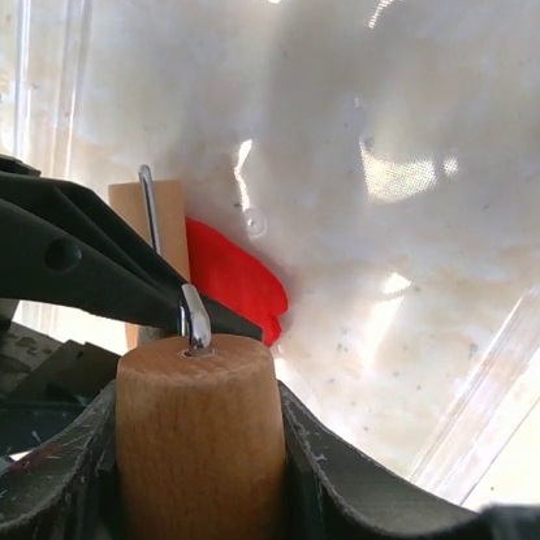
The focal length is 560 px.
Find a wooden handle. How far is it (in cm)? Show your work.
Position in the image: (201, 454)
Opposite edges: (120, 477), (283, 477)
Apparent span = 283 - 120 = 163 px
Actual span ≈ 2.9 cm
Distance from the camera = focal length · actual span / apparent span = 560 · 2.9 / 163 = 10.0 cm
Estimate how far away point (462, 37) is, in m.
0.172
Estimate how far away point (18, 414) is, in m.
0.139
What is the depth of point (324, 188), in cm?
21.5
